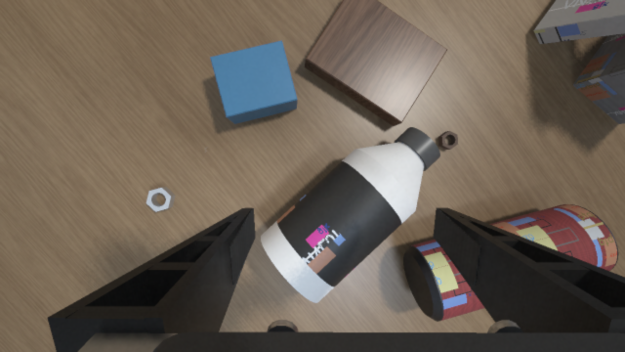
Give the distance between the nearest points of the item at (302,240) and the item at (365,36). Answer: 0.8cm
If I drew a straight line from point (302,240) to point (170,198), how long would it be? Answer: 10.9cm
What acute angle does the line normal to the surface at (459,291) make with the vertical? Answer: 1°
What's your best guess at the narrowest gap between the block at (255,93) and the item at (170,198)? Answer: 7.1cm
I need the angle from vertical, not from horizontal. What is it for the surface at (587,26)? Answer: 0°
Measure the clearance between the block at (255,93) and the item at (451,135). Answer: 11.7cm
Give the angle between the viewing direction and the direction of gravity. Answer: 5°
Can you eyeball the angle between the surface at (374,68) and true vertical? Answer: 90°
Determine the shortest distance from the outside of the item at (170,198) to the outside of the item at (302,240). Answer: 7.4cm
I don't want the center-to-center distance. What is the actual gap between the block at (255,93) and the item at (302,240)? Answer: 5.1cm
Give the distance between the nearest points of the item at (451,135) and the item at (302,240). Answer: 2.5cm
